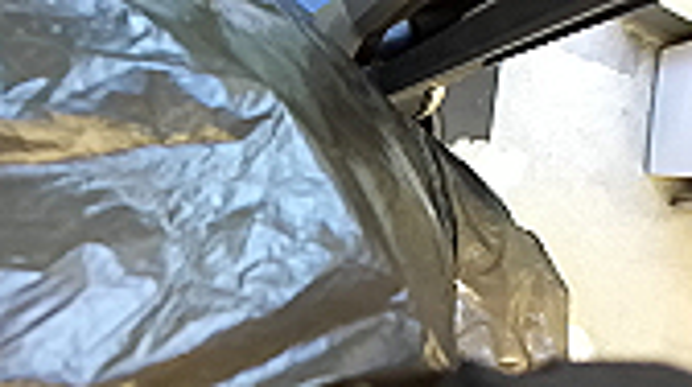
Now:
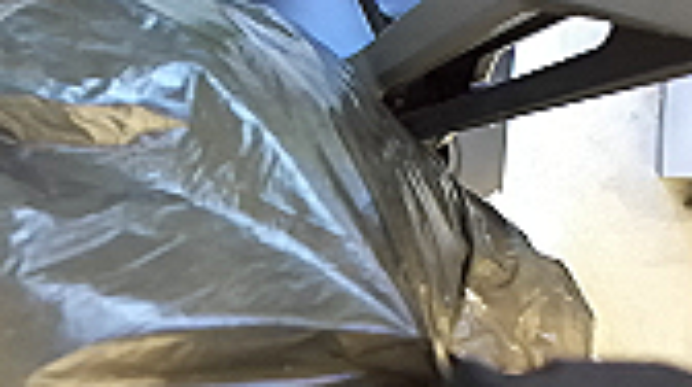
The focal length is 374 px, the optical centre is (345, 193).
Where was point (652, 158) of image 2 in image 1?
[640, 155]
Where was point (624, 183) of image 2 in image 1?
[611, 178]
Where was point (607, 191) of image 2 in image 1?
[594, 185]
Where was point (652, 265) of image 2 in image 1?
[635, 260]
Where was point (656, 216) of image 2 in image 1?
[641, 212]
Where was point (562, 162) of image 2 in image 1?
[551, 155]
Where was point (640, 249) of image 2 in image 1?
[624, 244]
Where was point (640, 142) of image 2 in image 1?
[629, 138]
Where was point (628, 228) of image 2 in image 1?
[613, 223]
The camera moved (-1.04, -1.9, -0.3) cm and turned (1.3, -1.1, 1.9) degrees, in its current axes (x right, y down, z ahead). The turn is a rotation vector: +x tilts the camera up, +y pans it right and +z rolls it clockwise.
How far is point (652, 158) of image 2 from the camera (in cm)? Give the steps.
Match in image 1: (640, 155)
Lens distortion: small
With the camera's turn undone = (640, 155) rotated by (-1.3, 1.1, -1.9) degrees = (650, 153)
Disparity in y = 153 - 158 = -5 px, too small to triangulate
Depth ~ 129.0 cm
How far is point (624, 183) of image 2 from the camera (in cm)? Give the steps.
Match in image 1: (611, 178)
Lens distortion: small
With the camera's turn undone = (611, 178) rotated by (-1.3, 1.1, -1.9) degrees = (621, 177)
Disparity in y = 177 - 183 = -6 px, too small to triangulate
Depth ~ 122.6 cm
